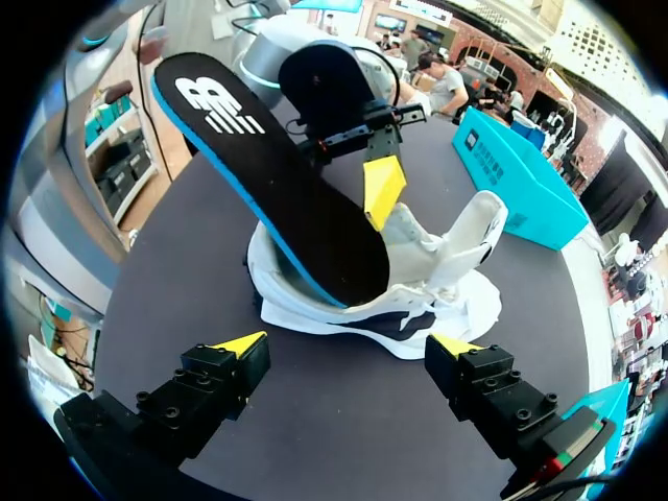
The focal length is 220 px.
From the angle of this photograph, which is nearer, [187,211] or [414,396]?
[414,396]

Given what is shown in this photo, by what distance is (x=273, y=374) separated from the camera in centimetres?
19.3

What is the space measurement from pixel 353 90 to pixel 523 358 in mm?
411

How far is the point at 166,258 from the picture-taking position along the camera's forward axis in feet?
0.758

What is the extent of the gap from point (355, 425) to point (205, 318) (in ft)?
0.659

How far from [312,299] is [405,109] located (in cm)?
16.4

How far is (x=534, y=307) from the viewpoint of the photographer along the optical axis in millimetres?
292

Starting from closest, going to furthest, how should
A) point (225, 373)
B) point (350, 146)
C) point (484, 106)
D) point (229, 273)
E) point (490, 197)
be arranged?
point (225, 373)
point (490, 197)
point (350, 146)
point (229, 273)
point (484, 106)

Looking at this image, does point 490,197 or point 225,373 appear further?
point 490,197

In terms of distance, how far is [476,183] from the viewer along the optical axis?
0.443 meters

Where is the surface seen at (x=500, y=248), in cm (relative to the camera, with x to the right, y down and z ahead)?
(29.2, -1.5, 35.0)

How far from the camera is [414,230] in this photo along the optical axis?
0.177 m

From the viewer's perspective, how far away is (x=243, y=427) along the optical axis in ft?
0.504

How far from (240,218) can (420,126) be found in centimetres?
60.4

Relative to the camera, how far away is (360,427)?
0.176 m

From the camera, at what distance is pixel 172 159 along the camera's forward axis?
4.582ft

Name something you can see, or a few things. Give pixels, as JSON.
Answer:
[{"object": "shoe", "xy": [428, 283]}]

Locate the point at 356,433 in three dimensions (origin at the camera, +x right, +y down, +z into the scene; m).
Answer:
(0.008, 0.181, 0.171)
